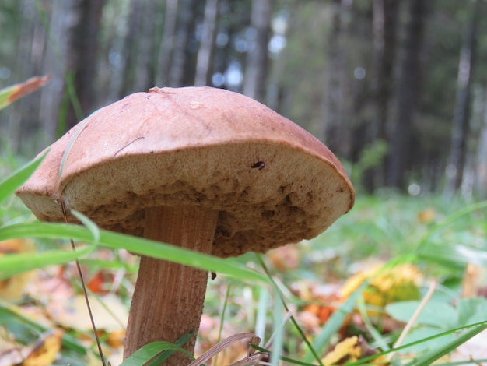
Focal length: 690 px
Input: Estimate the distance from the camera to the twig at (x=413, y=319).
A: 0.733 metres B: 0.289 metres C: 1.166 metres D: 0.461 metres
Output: B
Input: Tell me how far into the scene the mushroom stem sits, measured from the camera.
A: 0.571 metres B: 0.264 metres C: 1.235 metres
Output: B
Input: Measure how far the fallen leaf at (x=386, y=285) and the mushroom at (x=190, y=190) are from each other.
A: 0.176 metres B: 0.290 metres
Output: A
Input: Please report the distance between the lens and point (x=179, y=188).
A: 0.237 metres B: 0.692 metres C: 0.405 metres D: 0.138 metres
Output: A
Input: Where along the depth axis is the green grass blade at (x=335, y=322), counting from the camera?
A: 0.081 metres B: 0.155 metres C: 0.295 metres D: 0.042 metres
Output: C
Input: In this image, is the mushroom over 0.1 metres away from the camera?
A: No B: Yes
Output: B
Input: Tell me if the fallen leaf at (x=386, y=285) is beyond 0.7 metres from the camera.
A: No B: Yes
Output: A
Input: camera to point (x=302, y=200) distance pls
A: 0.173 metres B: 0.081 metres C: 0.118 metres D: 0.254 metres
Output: D
